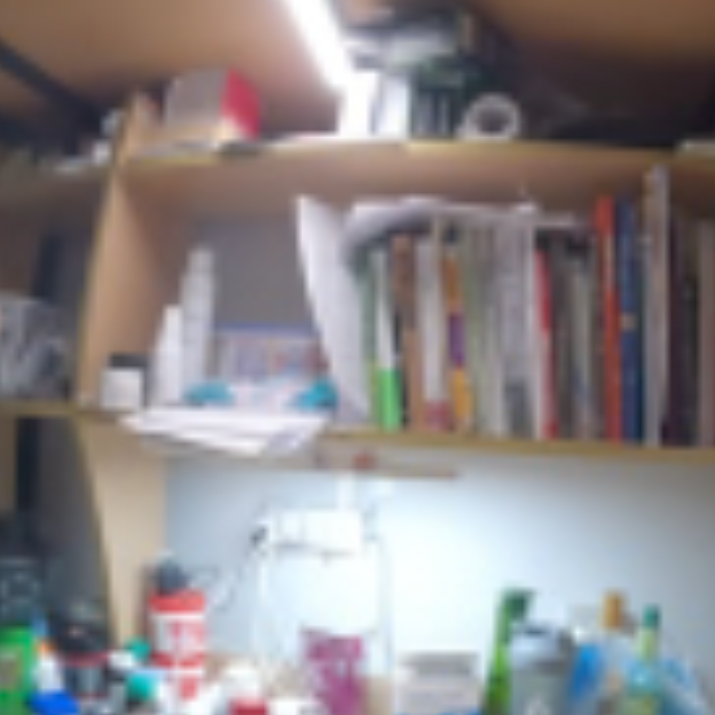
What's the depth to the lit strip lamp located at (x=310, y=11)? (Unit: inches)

30.8 inches.

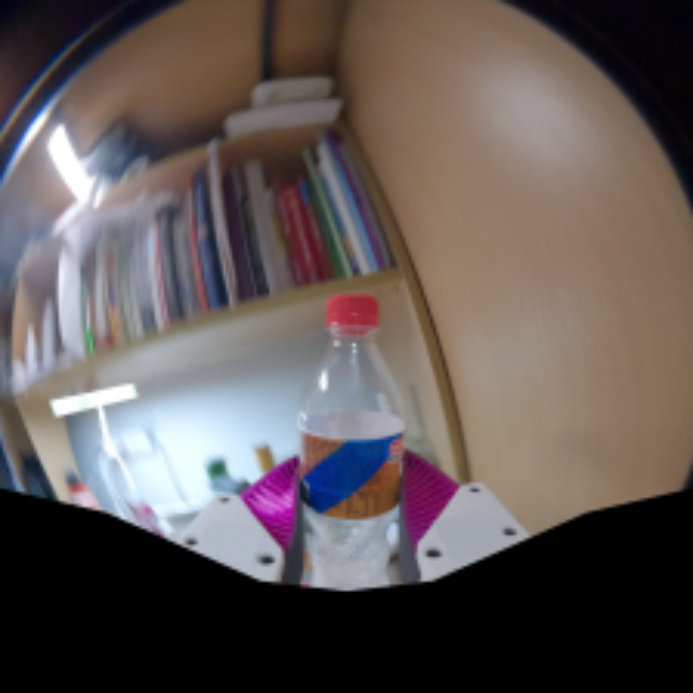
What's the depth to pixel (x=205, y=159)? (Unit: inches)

15.3 inches.

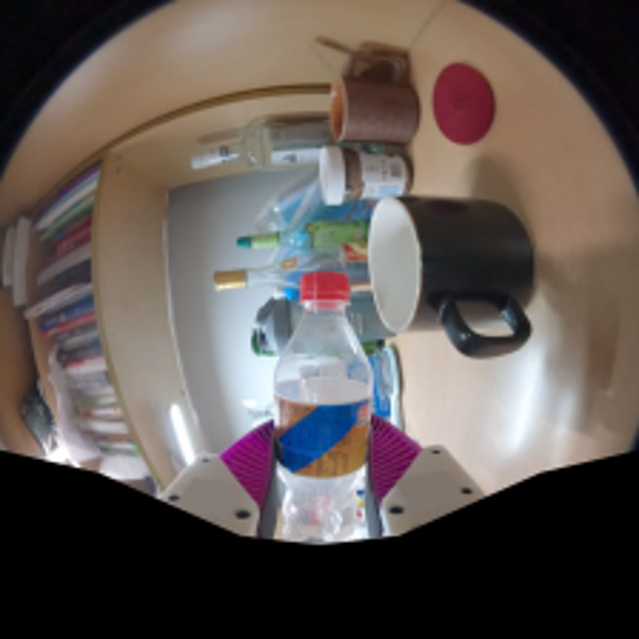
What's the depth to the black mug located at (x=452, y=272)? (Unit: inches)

4.4 inches.

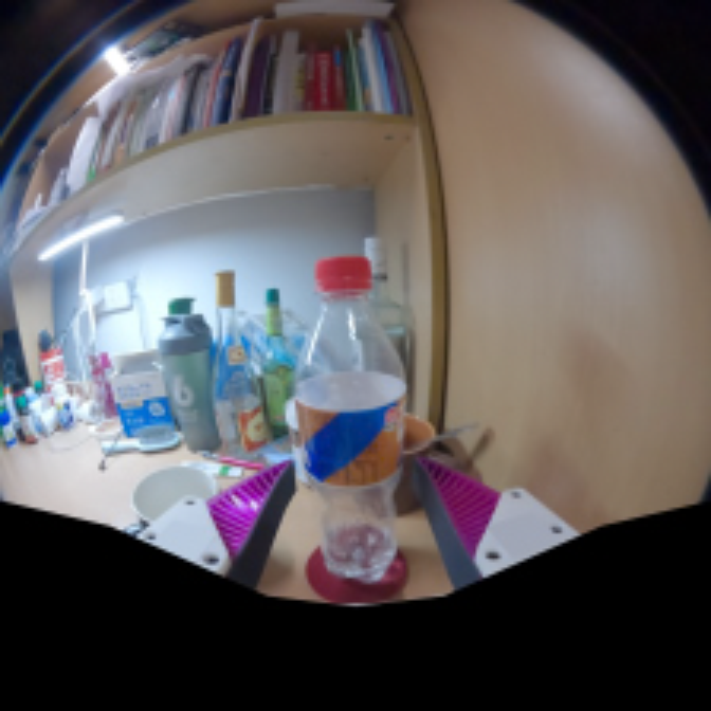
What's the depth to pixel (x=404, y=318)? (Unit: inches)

14.8 inches.

